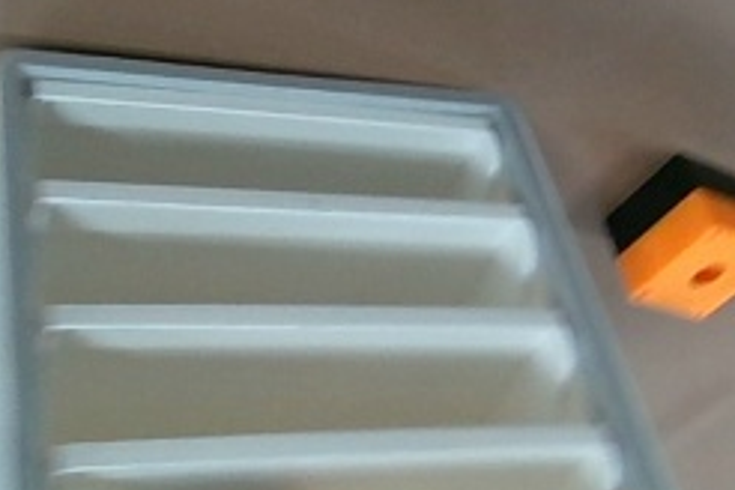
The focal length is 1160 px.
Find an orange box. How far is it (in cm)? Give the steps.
Position in the image: (691, 231)
Edge pixels: (645, 187), (733, 296)
Size in pixels = sqrt((733 - 645)**2 + (296 - 187)**2) = 140 px
Actual size ~ 9.5 cm
Distance from the camera = focal length * actual size / size in pixels = 1160 * 9.5 / 140 = 78.7 cm
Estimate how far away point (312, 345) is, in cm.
53.6
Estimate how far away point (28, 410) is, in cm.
45.1
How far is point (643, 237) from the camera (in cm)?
74.9
